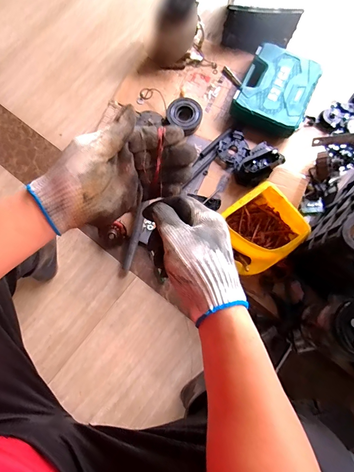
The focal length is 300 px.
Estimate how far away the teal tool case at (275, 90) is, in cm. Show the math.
Edges: (291, 52), (259, 129)
Actual size: about 24.8 cm
Size in the image = sqrt((291 - 259)^2 + (129 - 52)^2) = 83 px
Depth = focal length * actual size / size in the image = 300 * 24.8 / 83 = 89.6 cm
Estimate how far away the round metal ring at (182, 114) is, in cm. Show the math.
Edges: (169, 104), (199, 125)
Actual size: about 11.1 cm
Size in the image = sqrt((199 - 169)^2 + (125 - 104)^2) = 37 px
Depth = focal length * actual size / size in the image = 300 * 11.1 / 37 = 90.0 cm
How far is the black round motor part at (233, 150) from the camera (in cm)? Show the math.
Edges: (243, 135), (217, 161)
Actual size: about 10.9 cm
Size in the image = sqrt((243 - 217)^2 + (161 - 135)^2) = 37 px
Depth = focal length * actual size / size in the image = 300 * 10.9 / 37 = 88.4 cm
